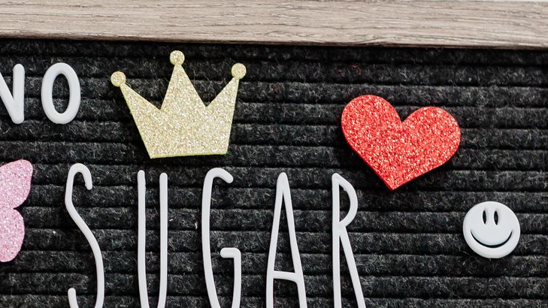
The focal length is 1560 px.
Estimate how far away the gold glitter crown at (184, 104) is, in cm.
65.2
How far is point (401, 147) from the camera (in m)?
0.664
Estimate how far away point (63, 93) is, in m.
0.652
